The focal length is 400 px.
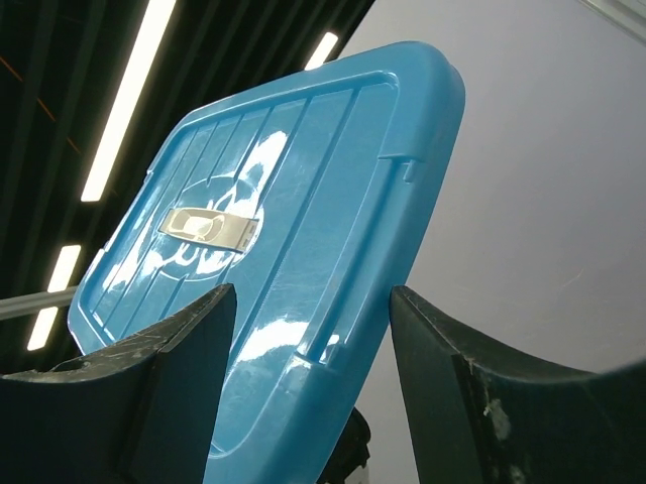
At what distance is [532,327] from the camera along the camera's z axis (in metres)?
0.689

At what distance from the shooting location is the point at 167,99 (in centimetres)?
199.0

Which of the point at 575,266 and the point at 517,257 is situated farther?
the point at 517,257

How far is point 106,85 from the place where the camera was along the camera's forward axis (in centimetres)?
164.9

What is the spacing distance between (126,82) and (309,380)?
1848 millimetres

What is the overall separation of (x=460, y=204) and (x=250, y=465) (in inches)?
26.94

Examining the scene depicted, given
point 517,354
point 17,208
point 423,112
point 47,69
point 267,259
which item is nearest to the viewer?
point 517,354

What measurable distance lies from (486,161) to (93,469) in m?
0.747

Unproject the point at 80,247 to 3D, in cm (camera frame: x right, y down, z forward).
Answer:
(-132.7, 0.5, 220.0)

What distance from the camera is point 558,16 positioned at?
0.612m

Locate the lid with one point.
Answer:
(283, 233)

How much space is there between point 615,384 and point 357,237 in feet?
0.388

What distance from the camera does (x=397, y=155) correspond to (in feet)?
0.542

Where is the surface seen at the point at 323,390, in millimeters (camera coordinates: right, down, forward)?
(2, 51, 140)

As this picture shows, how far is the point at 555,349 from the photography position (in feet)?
2.201

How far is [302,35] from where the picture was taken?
235.8 cm

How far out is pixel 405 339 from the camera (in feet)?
0.401

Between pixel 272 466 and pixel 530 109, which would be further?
pixel 530 109
